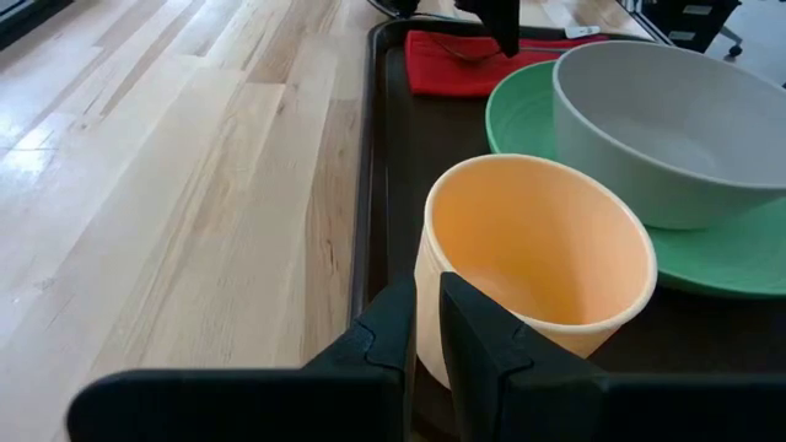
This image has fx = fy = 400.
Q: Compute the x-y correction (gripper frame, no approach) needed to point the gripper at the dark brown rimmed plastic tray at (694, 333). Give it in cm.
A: 16.3cm to the right, 8.2cm down
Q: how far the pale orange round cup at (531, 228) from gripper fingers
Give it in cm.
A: approx. 10.0cm
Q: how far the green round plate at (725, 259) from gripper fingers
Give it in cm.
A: approx. 24.3cm
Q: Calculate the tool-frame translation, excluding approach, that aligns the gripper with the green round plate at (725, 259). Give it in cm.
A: 19.8cm to the right, 5.1cm down
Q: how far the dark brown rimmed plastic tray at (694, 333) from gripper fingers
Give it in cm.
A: approx. 20.7cm
